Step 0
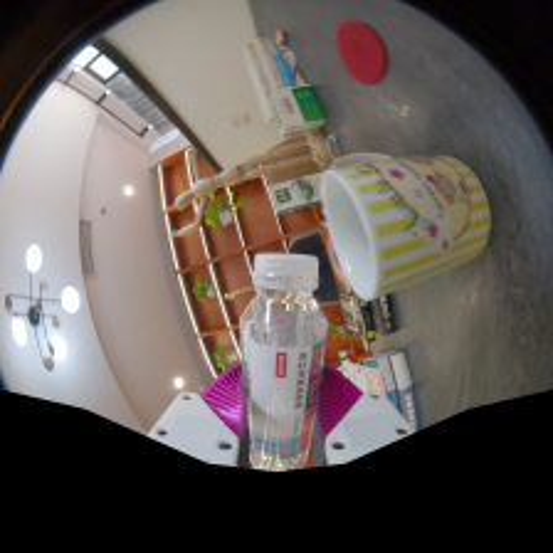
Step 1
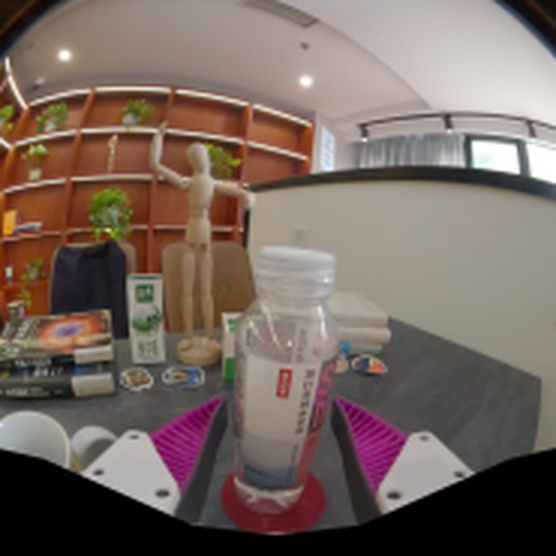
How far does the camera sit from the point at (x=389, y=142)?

249.7 centimeters

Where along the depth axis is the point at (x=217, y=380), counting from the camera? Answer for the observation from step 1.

33.9 centimeters

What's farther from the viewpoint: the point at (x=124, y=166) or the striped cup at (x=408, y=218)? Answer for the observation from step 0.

the point at (x=124, y=166)

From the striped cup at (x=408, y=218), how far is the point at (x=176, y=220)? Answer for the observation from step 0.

301.6 centimeters

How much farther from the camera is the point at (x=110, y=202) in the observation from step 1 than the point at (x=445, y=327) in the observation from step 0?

163.7 centimeters

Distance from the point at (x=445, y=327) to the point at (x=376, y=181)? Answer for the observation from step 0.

16.8 centimeters

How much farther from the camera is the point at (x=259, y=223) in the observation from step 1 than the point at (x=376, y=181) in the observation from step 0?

122.0 centimeters

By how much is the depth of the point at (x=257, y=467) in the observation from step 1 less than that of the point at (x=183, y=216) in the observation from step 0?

249.8 centimeters

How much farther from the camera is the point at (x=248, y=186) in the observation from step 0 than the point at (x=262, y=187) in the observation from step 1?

125.4 centimeters

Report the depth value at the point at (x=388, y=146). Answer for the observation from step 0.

16.6 centimeters

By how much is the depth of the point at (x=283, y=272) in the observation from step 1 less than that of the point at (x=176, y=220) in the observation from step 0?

252.6 centimeters

